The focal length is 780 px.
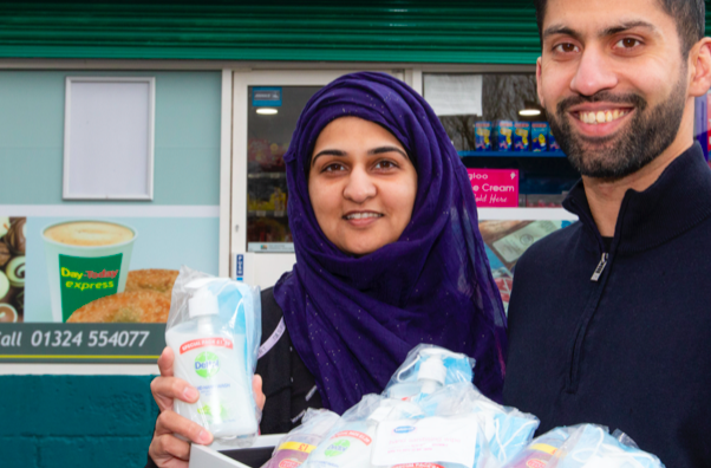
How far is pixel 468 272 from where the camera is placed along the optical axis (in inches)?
75.5

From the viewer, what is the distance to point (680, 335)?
1313 millimetres

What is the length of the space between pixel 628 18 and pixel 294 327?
990mm

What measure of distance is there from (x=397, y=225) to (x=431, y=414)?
2.64ft

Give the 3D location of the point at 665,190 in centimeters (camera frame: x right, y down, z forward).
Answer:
(57, -8, 143)

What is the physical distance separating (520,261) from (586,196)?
0.29 m

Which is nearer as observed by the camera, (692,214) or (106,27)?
(692,214)

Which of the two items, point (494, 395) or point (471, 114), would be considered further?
point (471, 114)

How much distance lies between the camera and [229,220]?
4851mm

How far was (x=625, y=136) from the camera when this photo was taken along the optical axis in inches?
55.3

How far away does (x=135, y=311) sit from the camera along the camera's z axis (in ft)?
15.8

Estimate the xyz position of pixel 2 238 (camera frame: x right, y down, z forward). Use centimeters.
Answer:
(-217, 2, 490)

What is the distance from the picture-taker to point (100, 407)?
4720mm

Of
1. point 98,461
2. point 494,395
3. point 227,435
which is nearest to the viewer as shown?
point 227,435

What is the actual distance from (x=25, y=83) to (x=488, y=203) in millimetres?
2989

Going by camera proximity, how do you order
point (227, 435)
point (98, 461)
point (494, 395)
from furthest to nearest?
point (98, 461)
point (494, 395)
point (227, 435)

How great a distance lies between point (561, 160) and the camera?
4.86 m

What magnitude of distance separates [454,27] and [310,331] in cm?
335

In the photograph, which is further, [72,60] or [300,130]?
[72,60]

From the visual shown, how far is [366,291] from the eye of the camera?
1910 millimetres

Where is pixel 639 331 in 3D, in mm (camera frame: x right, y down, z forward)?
(498, 170, 1368)

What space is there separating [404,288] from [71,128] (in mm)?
3642

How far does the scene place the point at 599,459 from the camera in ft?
3.17
